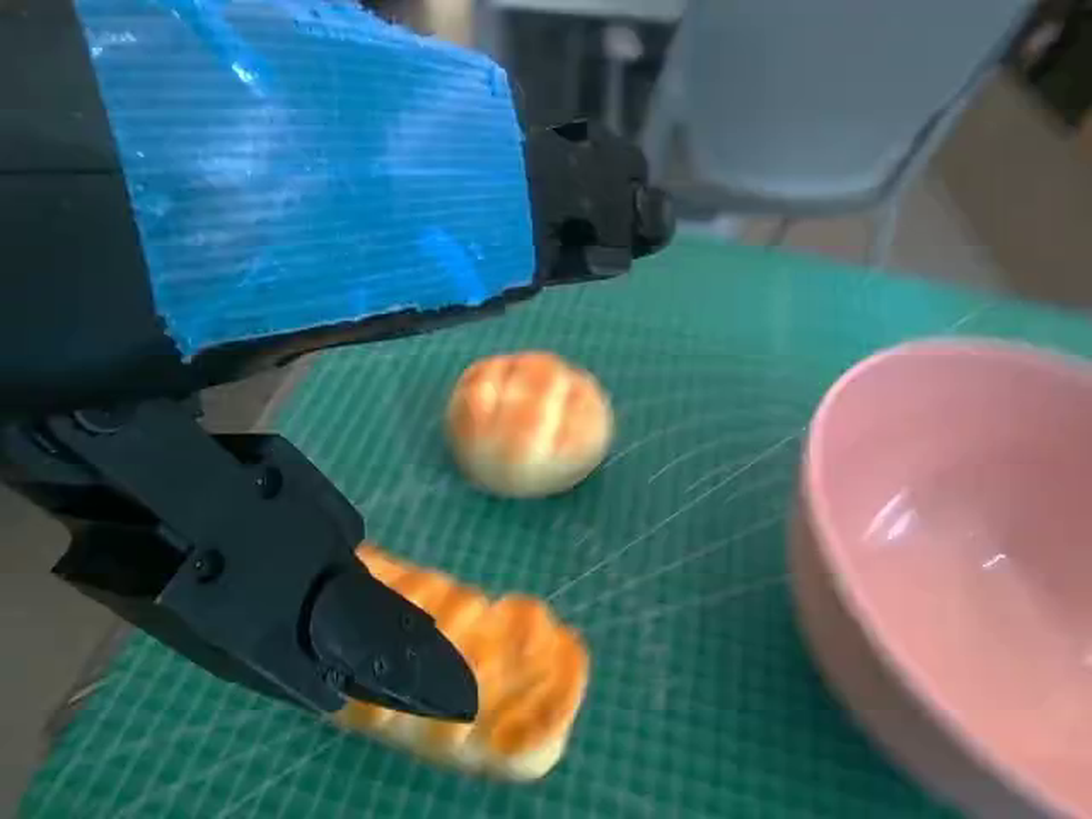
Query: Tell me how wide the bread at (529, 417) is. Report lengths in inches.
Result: I'd put it at 3.0 inches.
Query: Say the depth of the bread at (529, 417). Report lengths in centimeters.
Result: About 29.7 centimeters.
